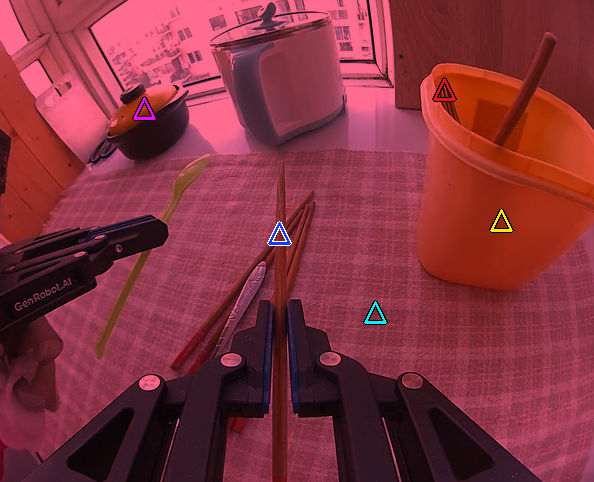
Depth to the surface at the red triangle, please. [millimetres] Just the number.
144
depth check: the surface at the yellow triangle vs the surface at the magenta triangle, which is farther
surface at the magenta triangle
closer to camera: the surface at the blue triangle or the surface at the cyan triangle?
surface at the blue triangle
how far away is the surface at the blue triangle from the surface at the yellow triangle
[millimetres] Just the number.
126
